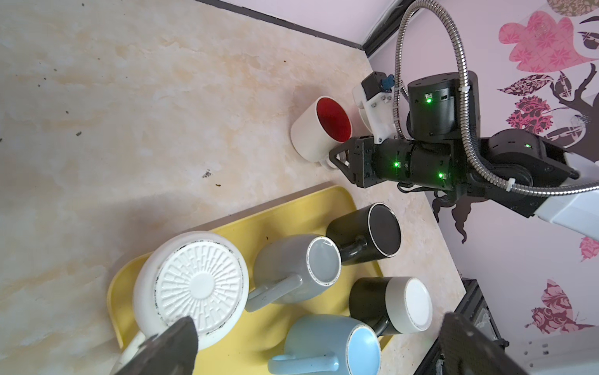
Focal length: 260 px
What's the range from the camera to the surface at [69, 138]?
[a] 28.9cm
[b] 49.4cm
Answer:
[a] 28.9cm
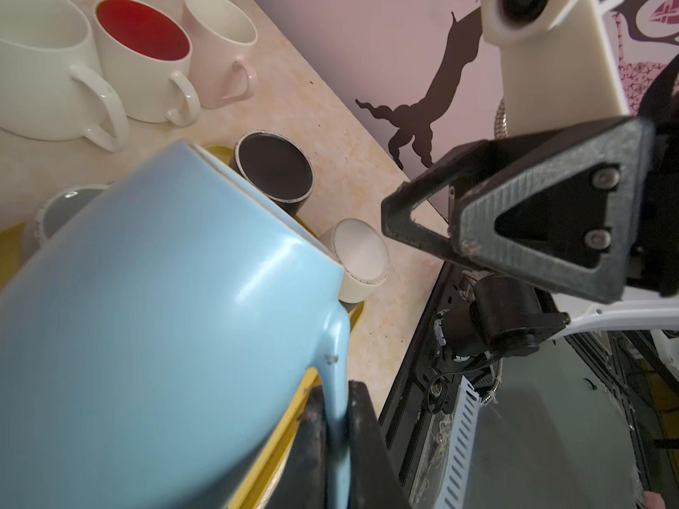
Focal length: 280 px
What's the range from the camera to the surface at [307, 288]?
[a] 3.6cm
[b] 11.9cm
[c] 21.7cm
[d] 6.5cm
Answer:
[d] 6.5cm
